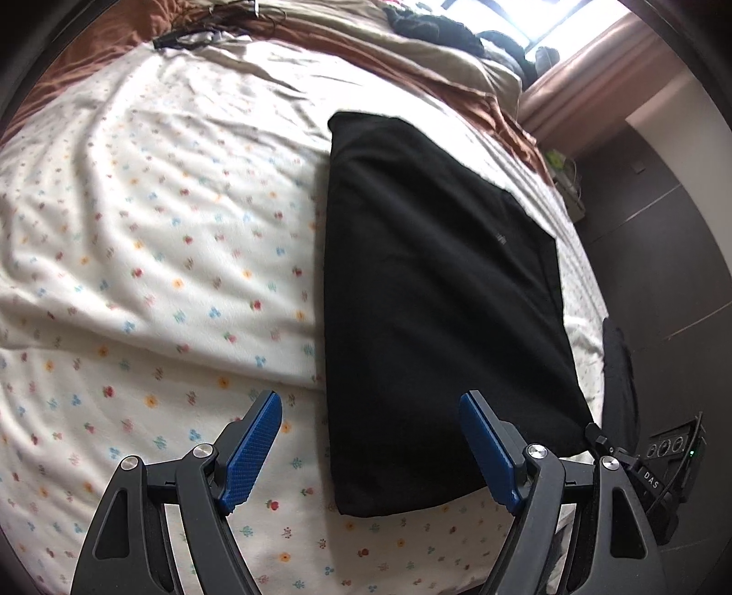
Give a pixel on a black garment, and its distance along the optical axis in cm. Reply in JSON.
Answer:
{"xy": [434, 293], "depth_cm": 18.2}

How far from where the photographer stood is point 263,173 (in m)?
0.23

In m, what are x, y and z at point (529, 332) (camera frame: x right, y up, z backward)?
(0.127, -0.011, -0.196)

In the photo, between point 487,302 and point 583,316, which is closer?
point 487,302

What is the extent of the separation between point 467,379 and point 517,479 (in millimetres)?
110

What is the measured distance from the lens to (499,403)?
0.17 metres

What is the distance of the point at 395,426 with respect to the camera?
0.15 m

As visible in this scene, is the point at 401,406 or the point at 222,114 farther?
the point at 222,114

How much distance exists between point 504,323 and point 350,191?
0.491 feet

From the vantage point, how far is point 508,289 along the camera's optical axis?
0.684 ft

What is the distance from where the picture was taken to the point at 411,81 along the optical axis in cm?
53.2

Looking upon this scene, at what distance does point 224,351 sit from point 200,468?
10.4cm

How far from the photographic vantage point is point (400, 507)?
0.461 ft

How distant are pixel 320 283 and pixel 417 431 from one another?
12.9 cm

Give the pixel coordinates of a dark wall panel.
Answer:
(662, 257)

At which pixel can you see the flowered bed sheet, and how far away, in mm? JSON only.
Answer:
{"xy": [152, 257], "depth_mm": 146}

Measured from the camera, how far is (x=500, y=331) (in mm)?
186

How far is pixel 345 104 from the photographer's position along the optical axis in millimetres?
359

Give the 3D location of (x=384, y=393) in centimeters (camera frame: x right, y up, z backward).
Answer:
(0.9, -4.1, -15.0)

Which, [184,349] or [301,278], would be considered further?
[301,278]
